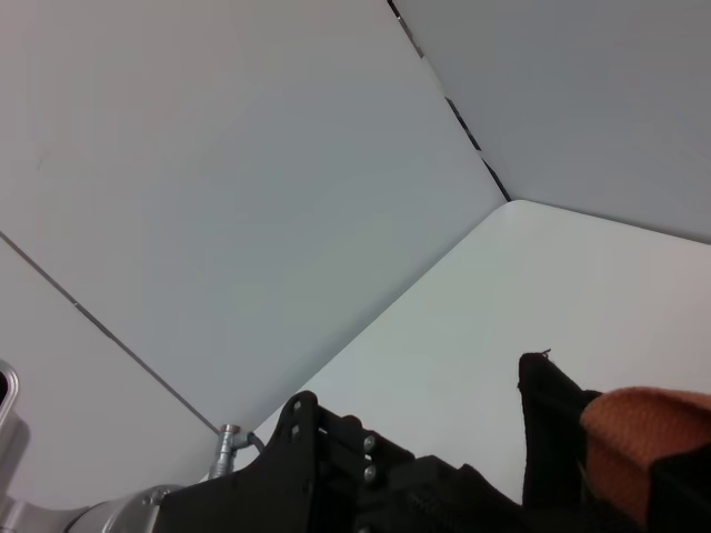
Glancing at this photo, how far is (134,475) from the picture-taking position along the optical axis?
26.36 inches

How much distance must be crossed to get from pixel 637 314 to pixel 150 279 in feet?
1.37

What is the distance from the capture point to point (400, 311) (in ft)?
2.28

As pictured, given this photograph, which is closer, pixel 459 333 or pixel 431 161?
pixel 459 333

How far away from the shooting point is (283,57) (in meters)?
0.63

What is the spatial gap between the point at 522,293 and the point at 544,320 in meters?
0.05

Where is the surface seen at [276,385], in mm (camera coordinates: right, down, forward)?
(-90, 123, 700)

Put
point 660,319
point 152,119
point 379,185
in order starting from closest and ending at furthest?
1. point 660,319
2. point 152,119
3. point 379,185

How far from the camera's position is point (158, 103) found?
594mm

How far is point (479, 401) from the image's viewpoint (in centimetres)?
52.8

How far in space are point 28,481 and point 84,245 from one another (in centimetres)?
23.3

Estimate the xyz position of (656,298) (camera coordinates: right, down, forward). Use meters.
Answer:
(0.218, 0.022, 0.505)

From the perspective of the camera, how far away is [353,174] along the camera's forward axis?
681mm

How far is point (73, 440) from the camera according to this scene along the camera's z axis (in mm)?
639

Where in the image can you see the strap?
(644, 438)

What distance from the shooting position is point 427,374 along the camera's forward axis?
0.59 m

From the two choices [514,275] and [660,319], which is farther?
[514,275]

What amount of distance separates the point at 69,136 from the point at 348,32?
270mm
